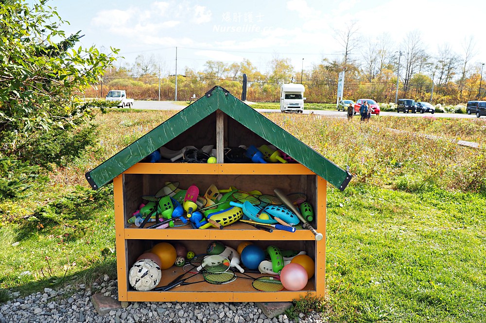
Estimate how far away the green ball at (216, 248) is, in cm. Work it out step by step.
Endpoints: (207, 248), (225, 248)
Real size: about 23.4 cm
Apparent size = 225 - 207 = 18 px
Focal length: about 350 px
Distance = focal length * real size / apparent size = 350 * 23.4 / 18 = 455.0 cm
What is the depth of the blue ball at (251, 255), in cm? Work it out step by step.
Endpoints: (252, 244), (252, 270)
Real size: about 30.2 cm
Apparent size = 270 - 244 = 26 px
Distance = focal length * real size / apparent size = 350 * 30.2 / 26 = 406.5 cm
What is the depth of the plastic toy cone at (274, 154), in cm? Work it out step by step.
Endpoints: (257, 148), (287, 162)
Real size: about 35.4 cm
Apparent size = sqrt((287 - 257)^2 + (162 - 148)^2) = 33 px
Distance = focal length * real size / apparent size = 350 * 35.4 / 33 = 375.5 cm
